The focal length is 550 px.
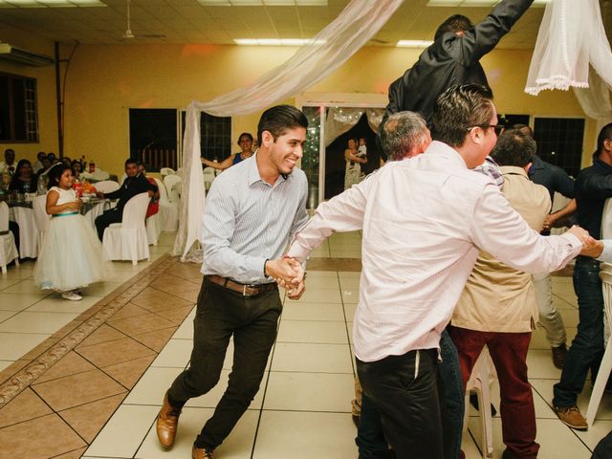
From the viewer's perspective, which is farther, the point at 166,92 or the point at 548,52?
the point at 166,92

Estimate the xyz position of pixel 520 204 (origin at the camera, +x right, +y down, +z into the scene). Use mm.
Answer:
(880, -104, 2250)

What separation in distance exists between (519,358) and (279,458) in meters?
1.15

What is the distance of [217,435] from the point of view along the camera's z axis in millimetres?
2338

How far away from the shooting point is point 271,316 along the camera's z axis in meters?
2.29

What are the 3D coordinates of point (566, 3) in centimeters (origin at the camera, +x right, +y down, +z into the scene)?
(101, -87, 212)

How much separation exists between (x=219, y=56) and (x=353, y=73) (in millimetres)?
2836

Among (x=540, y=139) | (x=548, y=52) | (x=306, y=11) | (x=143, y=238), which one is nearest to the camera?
(x=548, y=52)

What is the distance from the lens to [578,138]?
11422 millimetres

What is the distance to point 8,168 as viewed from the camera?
8.65 meters

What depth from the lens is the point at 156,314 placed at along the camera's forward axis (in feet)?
15.0

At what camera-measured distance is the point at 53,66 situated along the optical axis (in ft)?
37.7

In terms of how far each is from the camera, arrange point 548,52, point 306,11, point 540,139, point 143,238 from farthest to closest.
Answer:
point 540,139 > point 306,11 > point 143,238 > point 548,52

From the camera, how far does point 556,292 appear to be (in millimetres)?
5398

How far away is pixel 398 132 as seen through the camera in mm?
2303

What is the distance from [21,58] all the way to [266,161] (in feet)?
29.9

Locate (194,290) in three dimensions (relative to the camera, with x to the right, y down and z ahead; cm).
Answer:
(-109, 59, 536)

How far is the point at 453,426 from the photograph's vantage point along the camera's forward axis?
193 centimetres

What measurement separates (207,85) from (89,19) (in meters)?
2.84

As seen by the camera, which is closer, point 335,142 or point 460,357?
point 460,357

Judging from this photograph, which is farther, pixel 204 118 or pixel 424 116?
pixel 204 118

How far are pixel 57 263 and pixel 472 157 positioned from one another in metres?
4.18

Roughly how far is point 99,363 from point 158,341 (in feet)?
1.62
